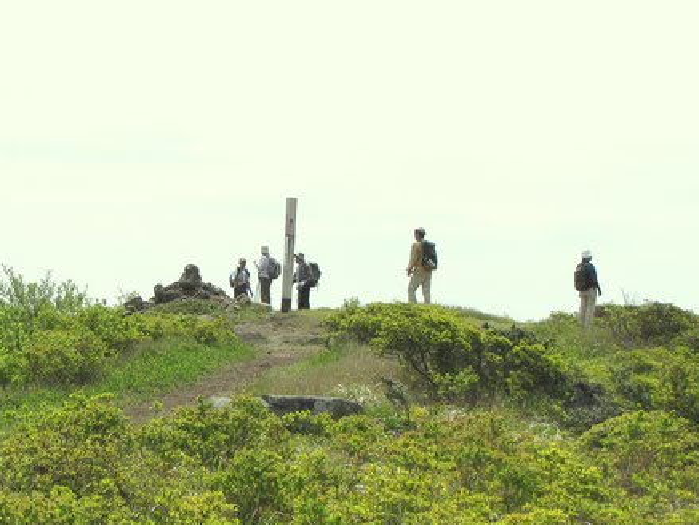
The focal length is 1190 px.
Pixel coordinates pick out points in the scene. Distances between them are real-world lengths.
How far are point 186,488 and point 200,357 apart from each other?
12.1 m

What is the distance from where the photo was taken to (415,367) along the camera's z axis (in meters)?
15.6

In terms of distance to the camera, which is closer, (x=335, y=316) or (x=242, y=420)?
(x=242, y=420)

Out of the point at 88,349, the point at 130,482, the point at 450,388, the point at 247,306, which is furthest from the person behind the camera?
the point at 247,306

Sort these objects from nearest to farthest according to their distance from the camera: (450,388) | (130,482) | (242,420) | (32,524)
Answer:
(32,524) < (130,482) < (242,420) < (450,388)

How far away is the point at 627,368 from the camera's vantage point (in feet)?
57.1

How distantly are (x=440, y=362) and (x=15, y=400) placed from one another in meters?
5.64

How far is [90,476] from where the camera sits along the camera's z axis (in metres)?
8.31

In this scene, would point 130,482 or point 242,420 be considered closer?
point 130,482

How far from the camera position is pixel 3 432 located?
1264 cm

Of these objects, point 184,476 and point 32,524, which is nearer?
point 32,524

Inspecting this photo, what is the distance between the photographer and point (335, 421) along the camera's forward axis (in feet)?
37.4

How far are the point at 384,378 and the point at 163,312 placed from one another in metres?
13.7

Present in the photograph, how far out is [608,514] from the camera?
26.8ft

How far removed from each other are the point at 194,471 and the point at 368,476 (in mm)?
1574

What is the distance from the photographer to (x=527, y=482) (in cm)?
899

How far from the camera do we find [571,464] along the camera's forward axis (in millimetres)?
9489

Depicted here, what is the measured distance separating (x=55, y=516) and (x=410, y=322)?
917 cm

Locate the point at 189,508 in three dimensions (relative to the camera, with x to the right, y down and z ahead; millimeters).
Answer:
(-936, 1443, 6897)

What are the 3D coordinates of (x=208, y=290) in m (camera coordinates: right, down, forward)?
(-4.04, 0.81, 33.97)

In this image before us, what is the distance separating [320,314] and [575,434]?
16974mm

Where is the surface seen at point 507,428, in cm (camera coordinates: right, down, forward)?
(151, 160, 1173)

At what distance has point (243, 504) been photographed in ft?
27.6
